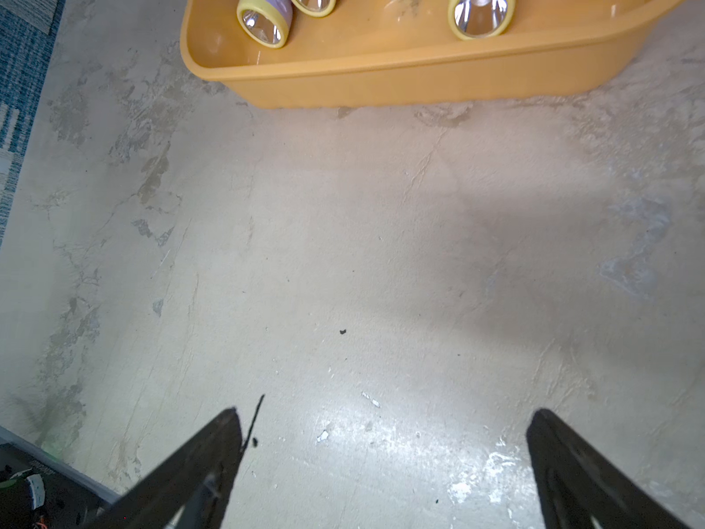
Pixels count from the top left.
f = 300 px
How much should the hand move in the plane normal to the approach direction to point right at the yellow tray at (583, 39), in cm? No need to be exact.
right: 9, up: 11

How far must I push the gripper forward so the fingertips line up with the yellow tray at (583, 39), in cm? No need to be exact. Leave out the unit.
11

